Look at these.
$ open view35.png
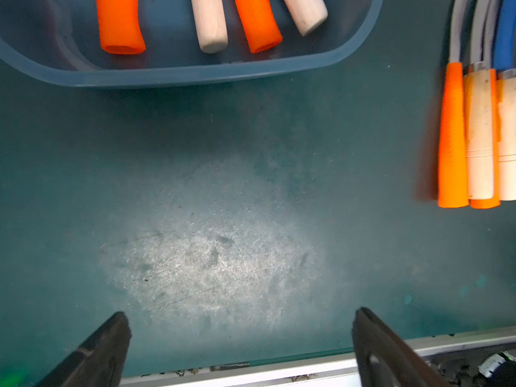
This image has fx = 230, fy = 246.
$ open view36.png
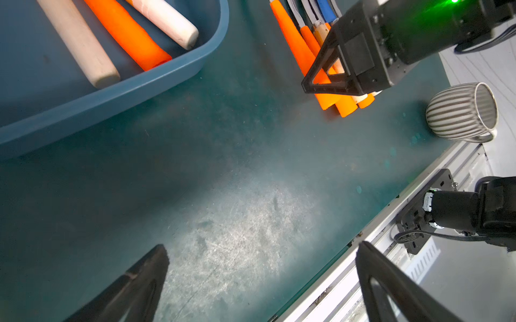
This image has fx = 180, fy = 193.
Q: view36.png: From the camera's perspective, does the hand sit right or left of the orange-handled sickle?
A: right
